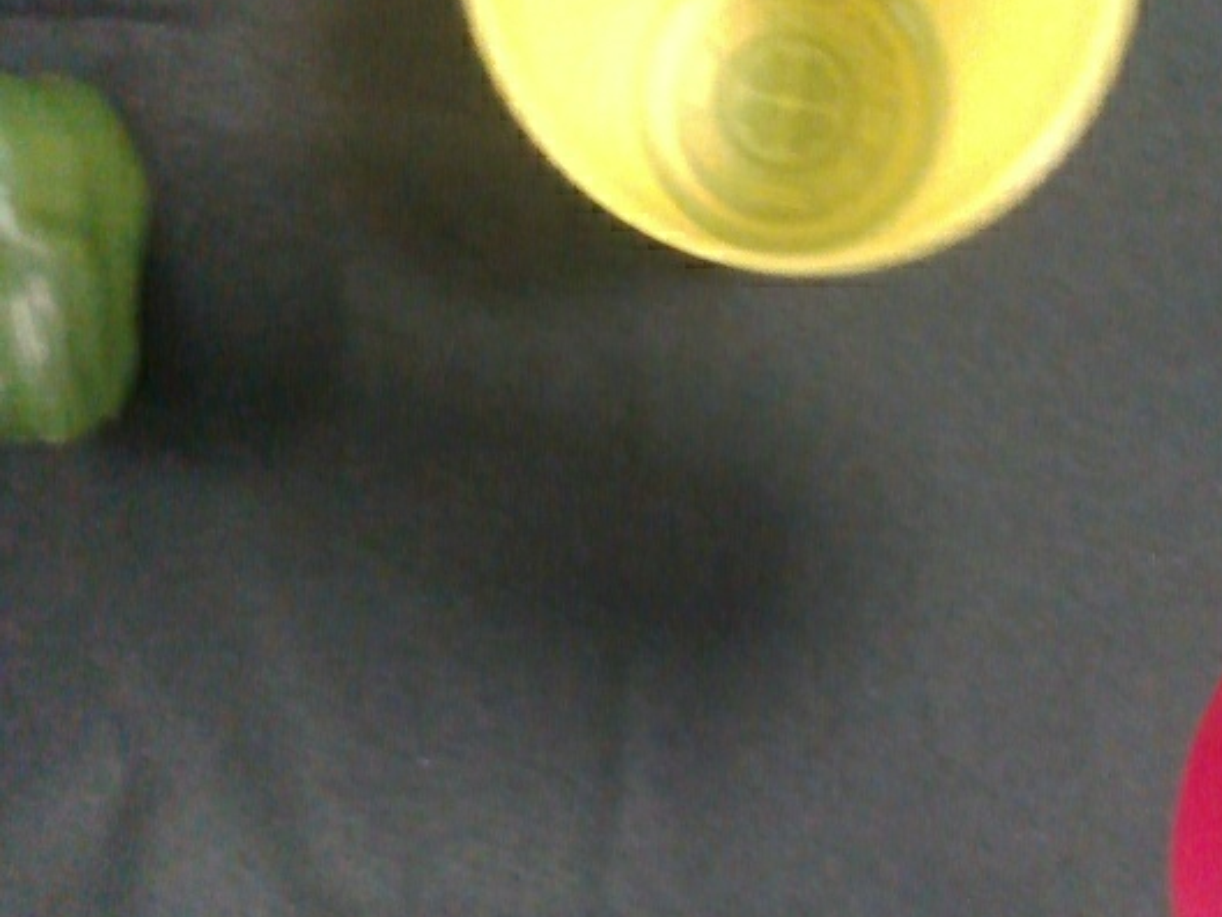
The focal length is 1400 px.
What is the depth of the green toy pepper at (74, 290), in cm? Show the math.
Real span: about 5.6 cm
Edges: (74, 82), (74, 438)
Apparent span = 438 - 82 = 356 px
Depth = focal length * real span / apparent span = 1400 * 5.6 / 356 = 22.0 cm
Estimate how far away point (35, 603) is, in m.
0.248
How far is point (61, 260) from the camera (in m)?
0.214
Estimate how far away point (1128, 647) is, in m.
0.245
